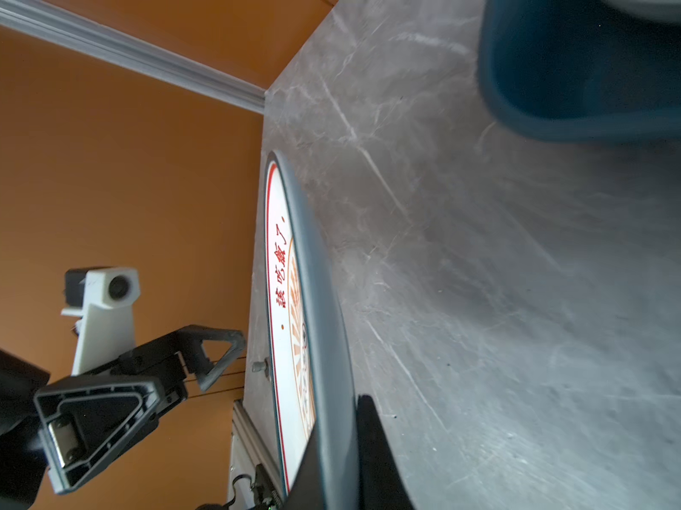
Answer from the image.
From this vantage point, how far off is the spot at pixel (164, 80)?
625 mm
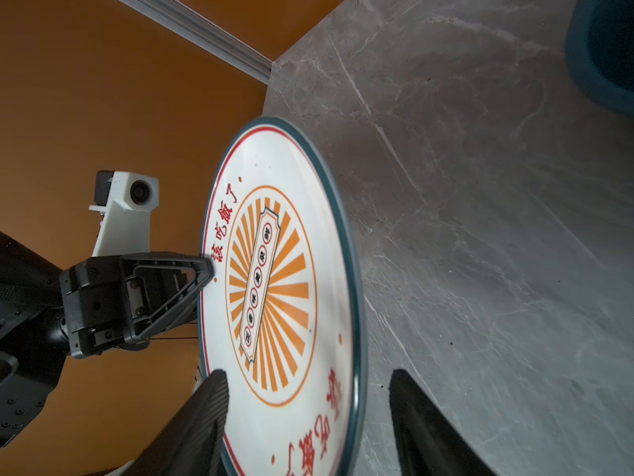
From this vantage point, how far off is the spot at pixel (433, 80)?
281 mm
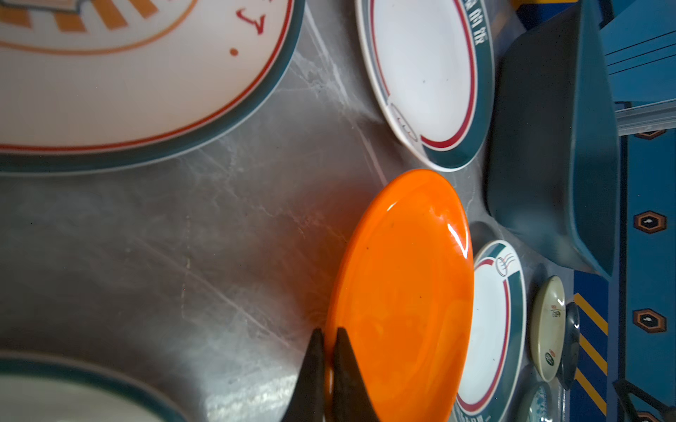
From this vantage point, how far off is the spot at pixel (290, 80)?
128 mm
